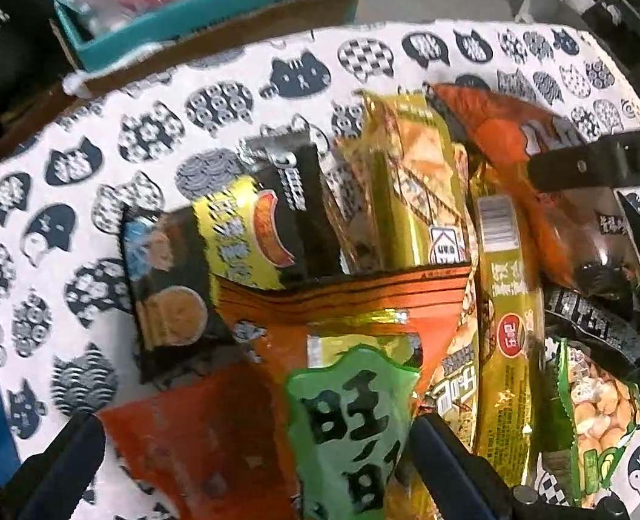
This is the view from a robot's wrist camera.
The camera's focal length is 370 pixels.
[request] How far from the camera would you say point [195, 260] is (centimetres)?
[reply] 14.9
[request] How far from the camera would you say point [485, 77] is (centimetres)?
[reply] 25.4
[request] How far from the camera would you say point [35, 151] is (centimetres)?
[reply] 18.1
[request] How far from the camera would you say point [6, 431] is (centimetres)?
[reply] 14.1
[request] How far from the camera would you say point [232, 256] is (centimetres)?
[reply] 15.0
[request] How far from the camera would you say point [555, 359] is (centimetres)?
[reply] 14.7
